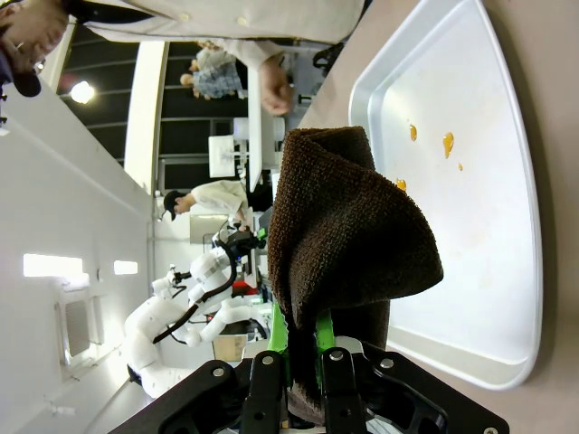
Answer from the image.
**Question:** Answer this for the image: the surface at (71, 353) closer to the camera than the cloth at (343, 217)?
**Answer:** No.

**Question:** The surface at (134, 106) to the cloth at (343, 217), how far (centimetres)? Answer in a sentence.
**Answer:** Taking depth into account, the surface at (134, 106) and the cloth at (343, 217) are 626.1 cm apart.

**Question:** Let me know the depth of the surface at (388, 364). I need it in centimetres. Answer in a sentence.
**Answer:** The camera sees the surface at (388, 364) at a depth of 9.5 cm.

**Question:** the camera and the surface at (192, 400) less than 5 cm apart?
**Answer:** No.

